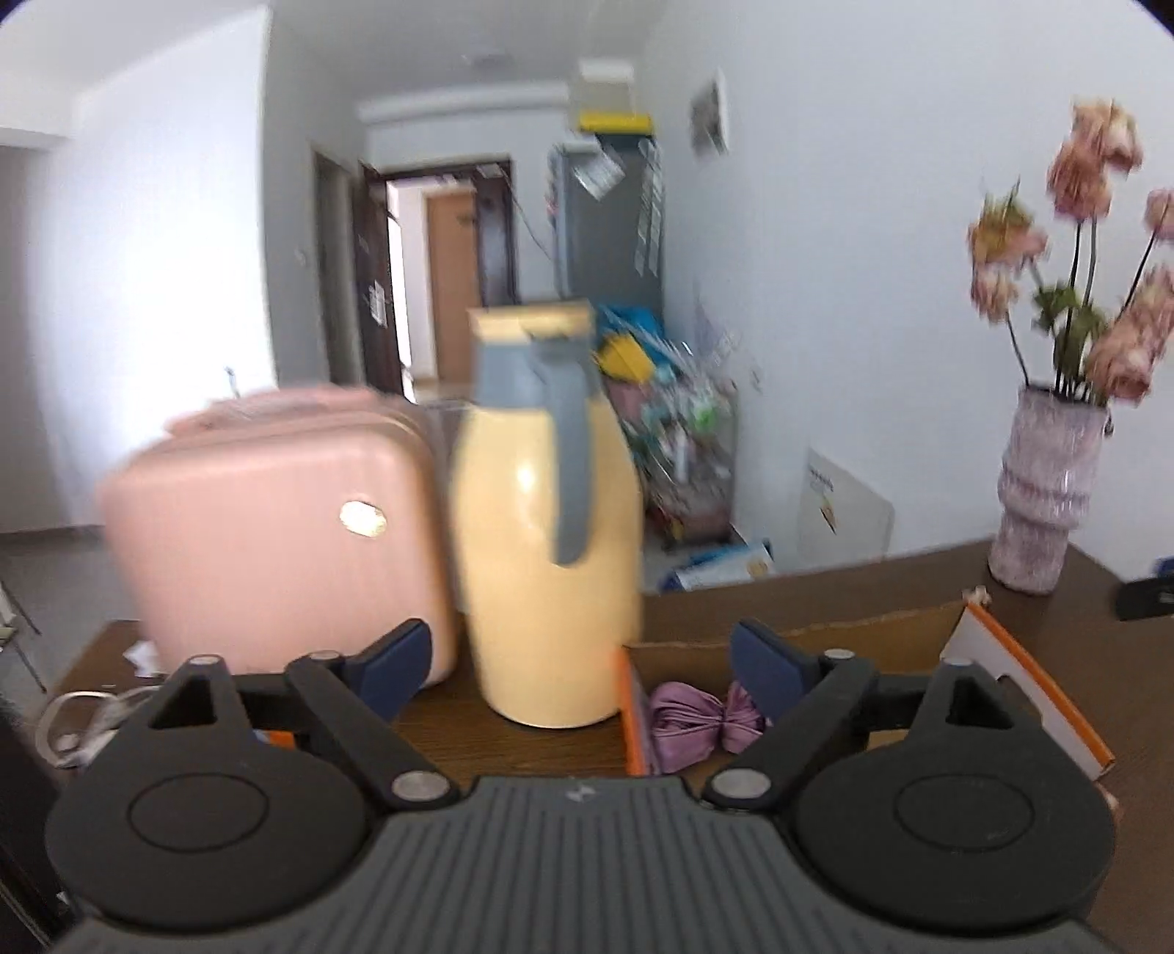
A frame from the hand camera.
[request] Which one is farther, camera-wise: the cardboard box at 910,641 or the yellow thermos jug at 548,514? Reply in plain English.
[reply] The cardboard box is the farther one.
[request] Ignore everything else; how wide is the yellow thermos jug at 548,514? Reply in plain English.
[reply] That'd be about 132 mm.
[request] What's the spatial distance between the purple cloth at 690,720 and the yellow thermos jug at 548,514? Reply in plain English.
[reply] That's roughly 177 mm.
